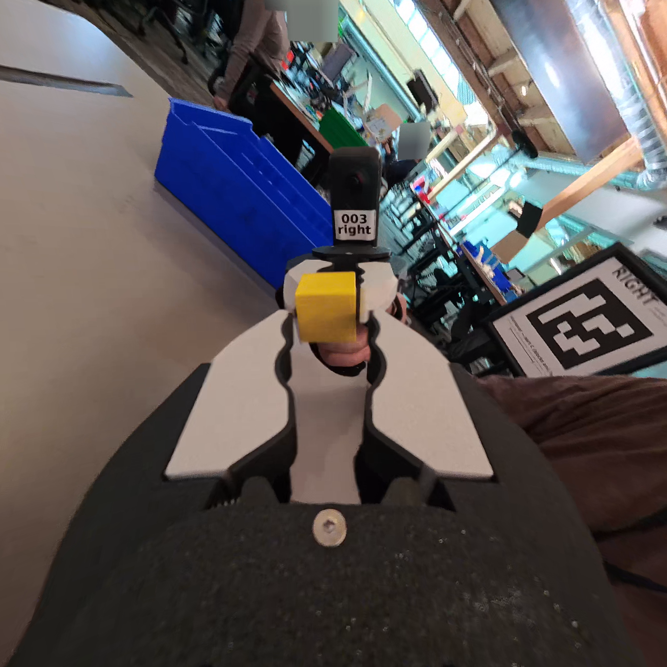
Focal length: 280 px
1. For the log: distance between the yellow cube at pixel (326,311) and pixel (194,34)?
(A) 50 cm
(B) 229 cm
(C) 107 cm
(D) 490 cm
D
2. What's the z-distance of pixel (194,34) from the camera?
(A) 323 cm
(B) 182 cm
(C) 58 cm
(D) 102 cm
A
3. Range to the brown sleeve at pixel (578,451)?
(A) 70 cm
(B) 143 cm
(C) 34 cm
C
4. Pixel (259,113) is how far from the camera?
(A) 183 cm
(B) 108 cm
A
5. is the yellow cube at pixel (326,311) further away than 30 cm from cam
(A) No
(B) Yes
A
